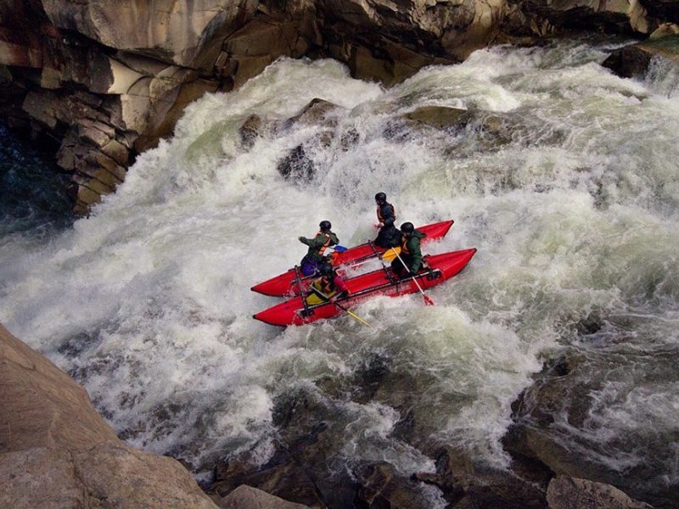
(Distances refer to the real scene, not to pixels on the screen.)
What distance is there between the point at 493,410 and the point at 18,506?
4.23 meters

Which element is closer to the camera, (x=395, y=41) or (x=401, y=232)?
(x=401, y=232)

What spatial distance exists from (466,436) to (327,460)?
1329 mm

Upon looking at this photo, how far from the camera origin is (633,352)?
20.8 ft

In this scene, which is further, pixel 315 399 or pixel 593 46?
pixel 593 46

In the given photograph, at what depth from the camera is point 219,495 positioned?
5.25 metres

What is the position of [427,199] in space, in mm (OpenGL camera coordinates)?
(1413, 880, -9695)

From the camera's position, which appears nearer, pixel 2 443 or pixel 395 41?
pixel 2 443

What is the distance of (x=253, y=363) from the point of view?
7.31m

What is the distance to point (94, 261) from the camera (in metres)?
10.2

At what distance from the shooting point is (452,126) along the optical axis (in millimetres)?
10469

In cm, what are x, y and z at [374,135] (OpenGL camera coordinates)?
(64, 215, -1088)

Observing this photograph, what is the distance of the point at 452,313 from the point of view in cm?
731

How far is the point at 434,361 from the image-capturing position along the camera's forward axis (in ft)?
21.9

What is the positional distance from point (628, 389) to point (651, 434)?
23.7 inches

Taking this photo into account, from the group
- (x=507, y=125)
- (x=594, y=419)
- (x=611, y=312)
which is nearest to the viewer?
(x=594, y=419)

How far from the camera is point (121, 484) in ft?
11.1

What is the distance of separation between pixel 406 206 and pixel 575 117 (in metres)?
3.25

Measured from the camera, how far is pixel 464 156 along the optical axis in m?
9.95

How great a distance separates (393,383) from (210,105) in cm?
834

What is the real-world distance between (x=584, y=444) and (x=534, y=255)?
124 inches

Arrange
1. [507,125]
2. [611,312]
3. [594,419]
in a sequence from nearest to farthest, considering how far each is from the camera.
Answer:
[594,419], [611,312], [507,125]

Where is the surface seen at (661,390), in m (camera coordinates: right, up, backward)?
(3.11, -1.31, -5.82)
